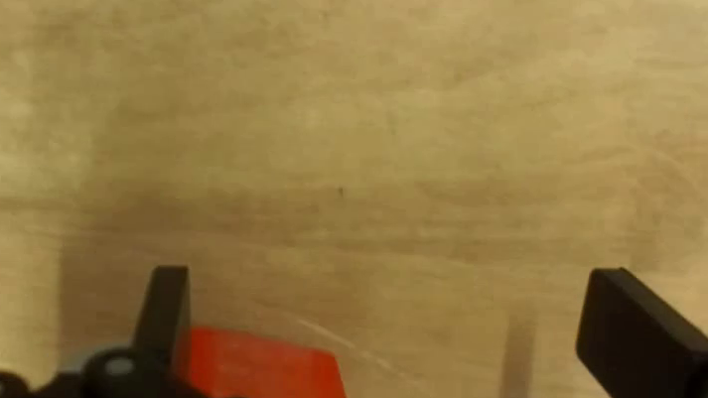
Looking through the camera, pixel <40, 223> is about seventeen centimetres away.
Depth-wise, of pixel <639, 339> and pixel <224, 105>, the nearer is pixel <639, 339>.
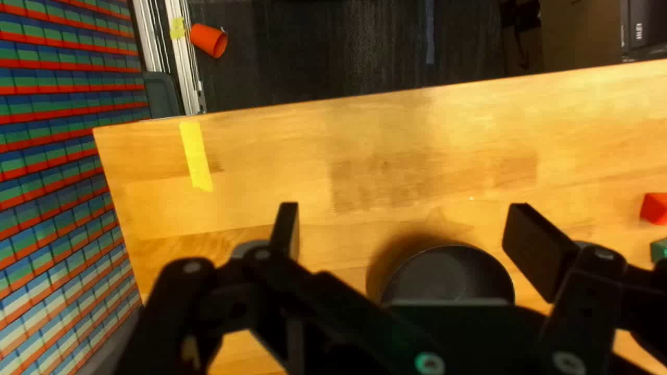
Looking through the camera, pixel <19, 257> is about sixty-two centimetres away.
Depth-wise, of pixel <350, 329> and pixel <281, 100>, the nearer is pixel <350, 329>.
